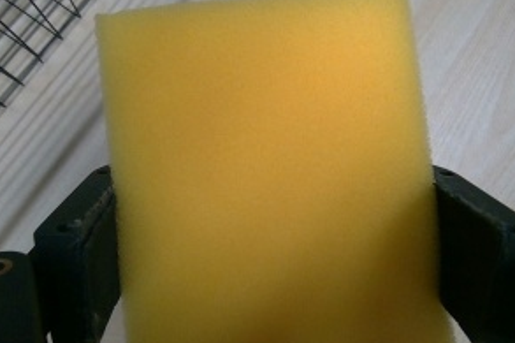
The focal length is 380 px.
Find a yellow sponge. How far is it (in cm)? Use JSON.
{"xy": [273, 171], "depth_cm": 7.6}
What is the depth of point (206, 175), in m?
0.076
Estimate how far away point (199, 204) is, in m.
0.077
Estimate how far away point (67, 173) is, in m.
0.169
